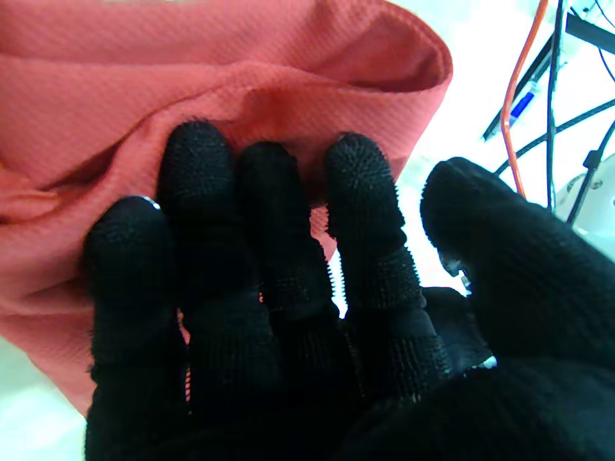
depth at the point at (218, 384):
3.2 inches
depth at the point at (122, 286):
3.1 inches
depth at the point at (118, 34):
3.0 inches
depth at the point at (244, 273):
3.6 inches
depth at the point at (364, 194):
3.8 inches
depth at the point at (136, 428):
3.0 inches
